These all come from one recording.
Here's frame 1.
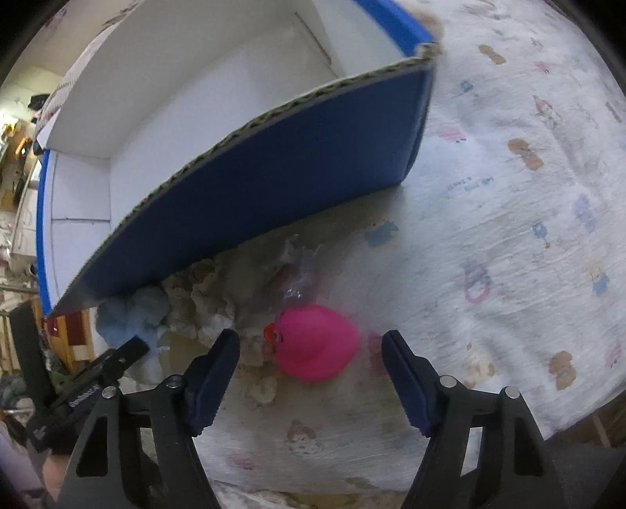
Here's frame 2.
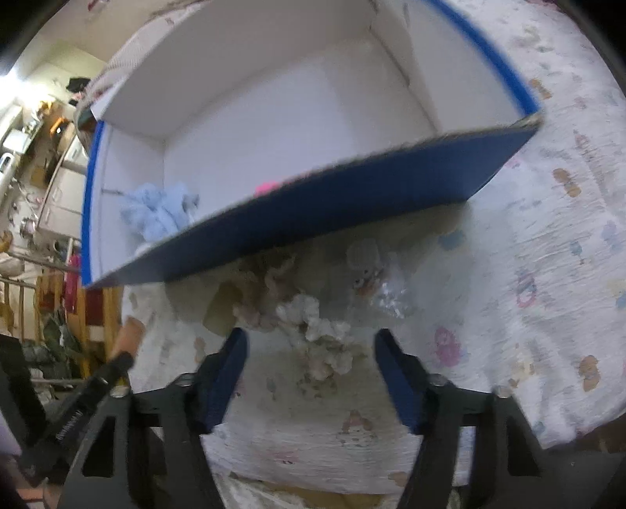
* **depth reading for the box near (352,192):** 8.3 cm.
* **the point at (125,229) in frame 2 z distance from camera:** 22.0 cm.
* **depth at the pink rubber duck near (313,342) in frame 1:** 11.2 cm.
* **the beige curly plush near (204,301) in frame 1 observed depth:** 15.9 cm.
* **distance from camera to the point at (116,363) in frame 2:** 15.1 cm.
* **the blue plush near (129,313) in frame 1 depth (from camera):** 17.6 cm.
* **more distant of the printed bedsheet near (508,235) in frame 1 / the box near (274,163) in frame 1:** The printed bedsheet.
